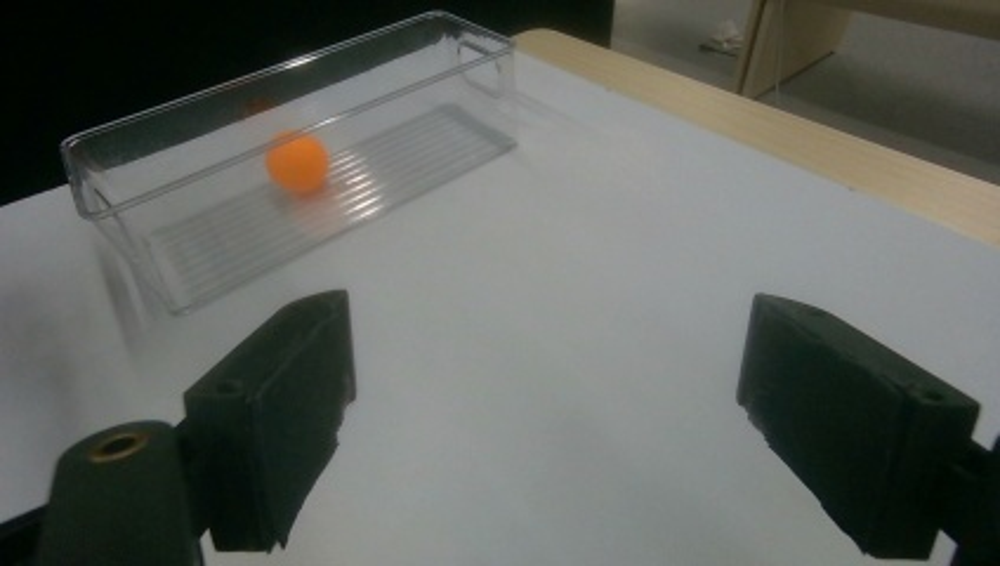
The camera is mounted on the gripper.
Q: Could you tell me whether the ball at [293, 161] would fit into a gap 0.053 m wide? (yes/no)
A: Yes
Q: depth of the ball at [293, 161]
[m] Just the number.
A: 0.279
